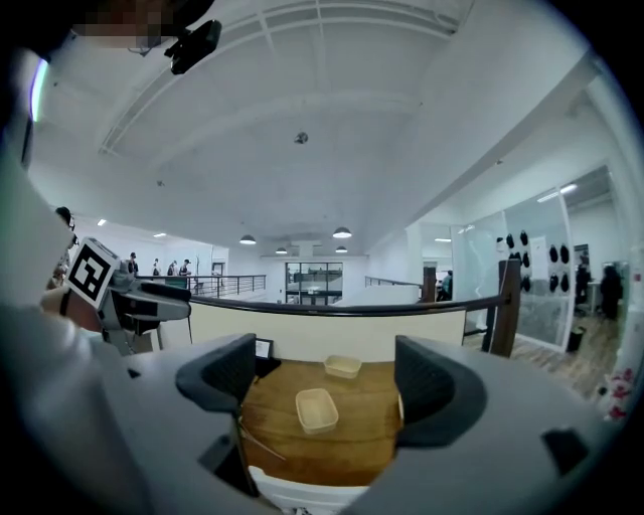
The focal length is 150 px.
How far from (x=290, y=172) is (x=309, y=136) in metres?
1.012

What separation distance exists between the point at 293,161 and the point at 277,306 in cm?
295.9

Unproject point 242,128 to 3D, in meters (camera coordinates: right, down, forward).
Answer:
(-1.318, -2.147, 1.809)

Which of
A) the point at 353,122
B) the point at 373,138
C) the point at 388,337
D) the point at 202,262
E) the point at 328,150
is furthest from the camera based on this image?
the point at 202,262

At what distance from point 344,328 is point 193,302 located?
3.303ft

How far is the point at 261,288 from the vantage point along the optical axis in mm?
6011

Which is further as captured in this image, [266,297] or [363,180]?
[266,297]

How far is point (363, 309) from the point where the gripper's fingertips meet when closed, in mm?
750

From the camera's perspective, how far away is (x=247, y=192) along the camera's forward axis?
3551 mm

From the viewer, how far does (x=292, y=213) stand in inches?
184.51

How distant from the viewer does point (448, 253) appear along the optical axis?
10.280 ft

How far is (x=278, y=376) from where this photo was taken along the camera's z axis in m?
0.581

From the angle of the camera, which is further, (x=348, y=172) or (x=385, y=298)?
(x=348, y=172)

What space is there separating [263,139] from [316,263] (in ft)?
14.803

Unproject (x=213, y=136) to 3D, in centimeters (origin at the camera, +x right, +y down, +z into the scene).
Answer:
(-188.8, -214.8, 182.5)

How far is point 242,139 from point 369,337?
3278mm

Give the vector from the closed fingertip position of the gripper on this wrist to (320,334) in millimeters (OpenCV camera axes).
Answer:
(-10, 324, 629)

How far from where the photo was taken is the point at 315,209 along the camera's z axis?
178.13 inches

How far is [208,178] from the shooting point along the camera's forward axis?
2828 millimetres

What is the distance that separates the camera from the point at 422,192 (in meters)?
1.872

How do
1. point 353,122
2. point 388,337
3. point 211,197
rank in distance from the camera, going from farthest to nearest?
point 211,197 > point 353,122 > point 388,337

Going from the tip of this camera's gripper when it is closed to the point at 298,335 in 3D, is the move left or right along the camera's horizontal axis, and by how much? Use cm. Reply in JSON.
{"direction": "left", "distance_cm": 12.6}

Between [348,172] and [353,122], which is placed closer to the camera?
[353,122]

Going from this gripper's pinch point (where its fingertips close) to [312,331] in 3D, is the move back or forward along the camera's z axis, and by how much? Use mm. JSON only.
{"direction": "forward", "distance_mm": 636}

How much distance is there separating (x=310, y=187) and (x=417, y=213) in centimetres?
253.1

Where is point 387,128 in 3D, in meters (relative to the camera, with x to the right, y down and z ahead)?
(1.062, -2.205, 1.932)

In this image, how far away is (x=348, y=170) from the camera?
300.7 centimetres
